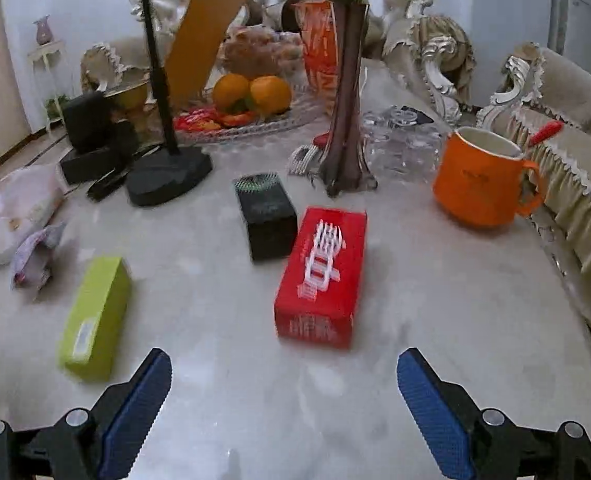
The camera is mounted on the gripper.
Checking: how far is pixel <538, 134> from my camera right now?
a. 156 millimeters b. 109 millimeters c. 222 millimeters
c
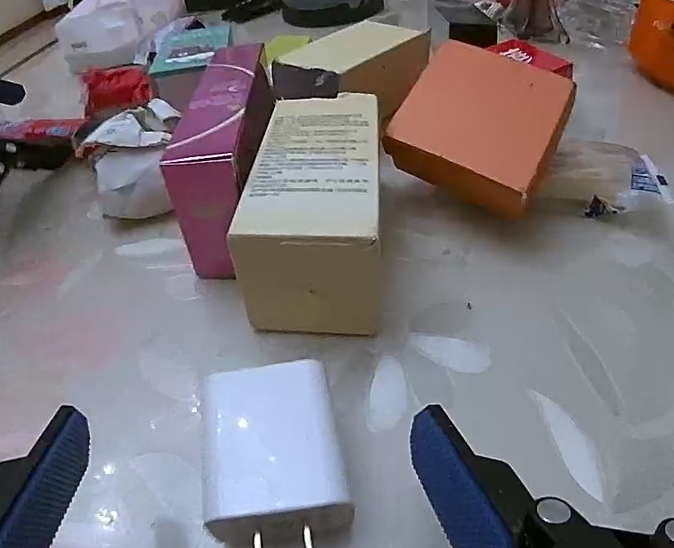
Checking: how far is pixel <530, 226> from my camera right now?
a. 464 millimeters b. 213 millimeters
b
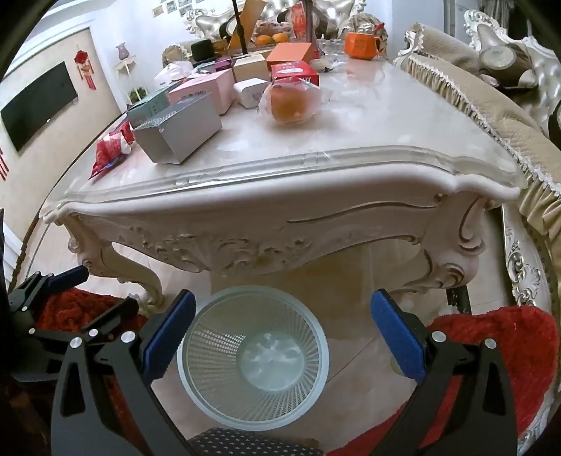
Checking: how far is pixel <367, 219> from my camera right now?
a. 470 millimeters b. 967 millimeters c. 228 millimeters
c
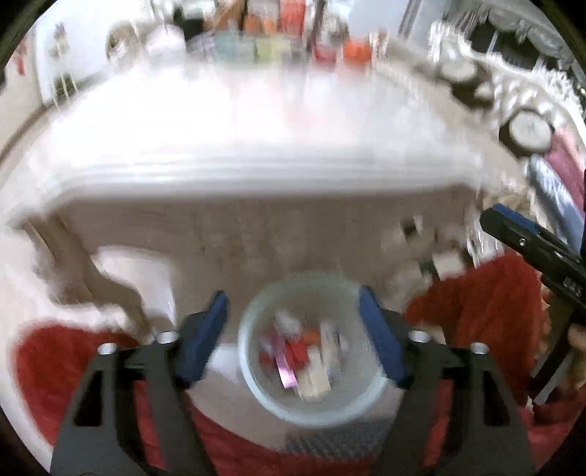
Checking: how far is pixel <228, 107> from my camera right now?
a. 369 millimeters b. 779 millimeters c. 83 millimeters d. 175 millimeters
d
